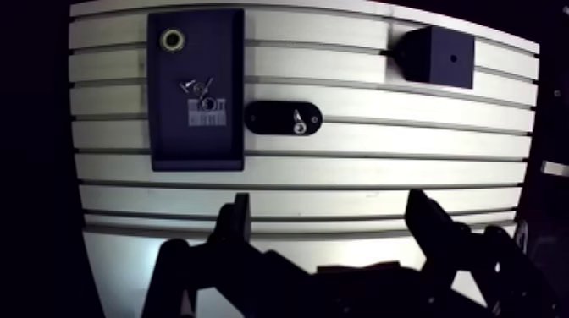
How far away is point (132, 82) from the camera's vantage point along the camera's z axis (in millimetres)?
419

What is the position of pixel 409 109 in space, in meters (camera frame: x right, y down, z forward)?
(0.203, -0.078, 0.448)

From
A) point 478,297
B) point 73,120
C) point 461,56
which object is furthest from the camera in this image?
point 478,297

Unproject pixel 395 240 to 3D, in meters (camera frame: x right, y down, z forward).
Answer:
(0.202, 0.128, 0.494)

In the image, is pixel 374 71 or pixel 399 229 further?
pixel 399 229

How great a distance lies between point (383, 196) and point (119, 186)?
404mm

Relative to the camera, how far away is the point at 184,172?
45.4cm

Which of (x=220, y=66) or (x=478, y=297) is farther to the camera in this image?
(x=478, y=297)

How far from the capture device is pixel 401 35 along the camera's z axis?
418mm

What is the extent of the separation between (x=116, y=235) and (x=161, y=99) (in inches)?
8.84

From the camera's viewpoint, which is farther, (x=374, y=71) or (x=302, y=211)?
(x=302, y=211)

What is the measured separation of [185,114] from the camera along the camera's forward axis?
42.5cm

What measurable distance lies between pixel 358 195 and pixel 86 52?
1.515 ft

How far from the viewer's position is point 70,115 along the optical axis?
0.42 m

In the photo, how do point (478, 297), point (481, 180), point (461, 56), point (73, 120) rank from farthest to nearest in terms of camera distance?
point (478, 297)
point (481, 180)
point (73, 120)
point (461, 56)

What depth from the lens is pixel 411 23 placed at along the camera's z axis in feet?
1.37

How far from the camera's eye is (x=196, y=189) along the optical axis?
46.1 centimetres

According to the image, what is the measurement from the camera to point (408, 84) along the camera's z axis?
439 millimetres

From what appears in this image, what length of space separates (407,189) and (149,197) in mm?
398

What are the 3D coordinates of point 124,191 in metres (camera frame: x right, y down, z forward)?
(-0.223, 0.044, 0.455)

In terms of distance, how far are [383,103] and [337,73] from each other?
8.1 cm

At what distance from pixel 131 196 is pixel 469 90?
21.87 inches

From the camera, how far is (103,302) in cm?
49.0
